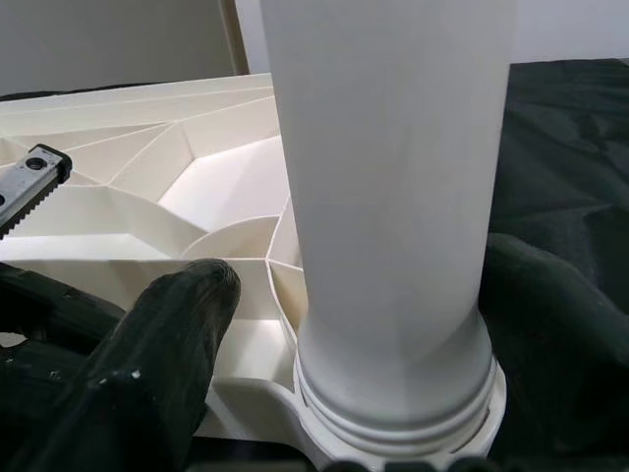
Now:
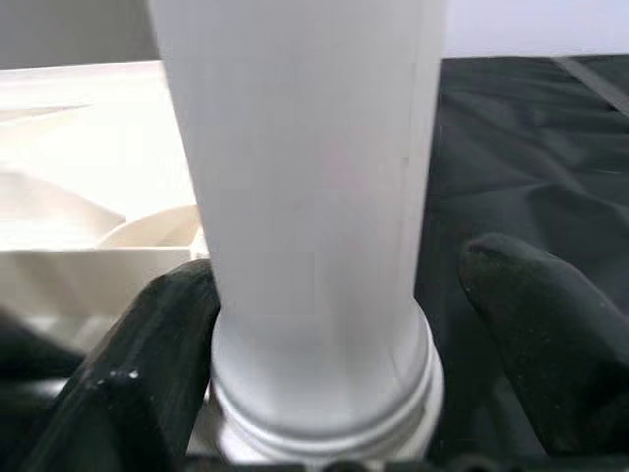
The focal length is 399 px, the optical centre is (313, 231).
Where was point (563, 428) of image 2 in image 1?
on the gripper
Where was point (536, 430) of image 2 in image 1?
on the gripper
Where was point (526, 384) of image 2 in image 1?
on the gripper
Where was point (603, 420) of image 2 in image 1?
on the gripper
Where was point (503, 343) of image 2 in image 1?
on the gripper
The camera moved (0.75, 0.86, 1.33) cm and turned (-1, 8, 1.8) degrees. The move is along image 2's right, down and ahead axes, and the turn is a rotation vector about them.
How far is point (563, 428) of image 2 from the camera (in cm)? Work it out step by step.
In image 1: it moves with the camera, so can't triangulate
Depth ≈ 6.3 cm
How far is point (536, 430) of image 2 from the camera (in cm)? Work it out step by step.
In image 1: it moves with the camera, so can't triangulate
Depth ≈ 6.8 cm
